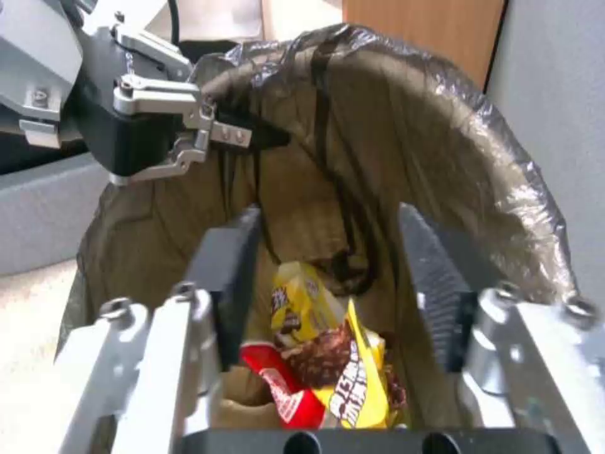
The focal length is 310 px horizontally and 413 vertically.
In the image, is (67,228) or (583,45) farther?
(67,228)

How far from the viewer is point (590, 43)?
400mm

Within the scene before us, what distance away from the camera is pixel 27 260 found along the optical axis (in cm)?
66.4

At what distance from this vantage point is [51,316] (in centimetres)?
64.5

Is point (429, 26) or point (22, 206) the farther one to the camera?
point (22, 206)

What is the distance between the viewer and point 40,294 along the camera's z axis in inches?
26.98

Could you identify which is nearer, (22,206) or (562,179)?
(562,179)

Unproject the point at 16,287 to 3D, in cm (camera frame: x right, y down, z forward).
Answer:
(-64.7, 10.5, 68.4)

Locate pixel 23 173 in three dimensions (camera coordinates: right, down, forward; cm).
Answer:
(-55.9, -7.7, 60.6)

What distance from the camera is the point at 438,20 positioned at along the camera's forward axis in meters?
0.438

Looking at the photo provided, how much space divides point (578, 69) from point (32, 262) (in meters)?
1.034

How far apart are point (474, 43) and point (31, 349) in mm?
911

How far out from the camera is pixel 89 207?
668 mm

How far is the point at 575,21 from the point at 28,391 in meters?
0.968

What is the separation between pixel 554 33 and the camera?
0.434 meters

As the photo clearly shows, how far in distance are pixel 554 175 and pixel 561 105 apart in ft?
0.282

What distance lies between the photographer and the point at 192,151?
183 millimetres
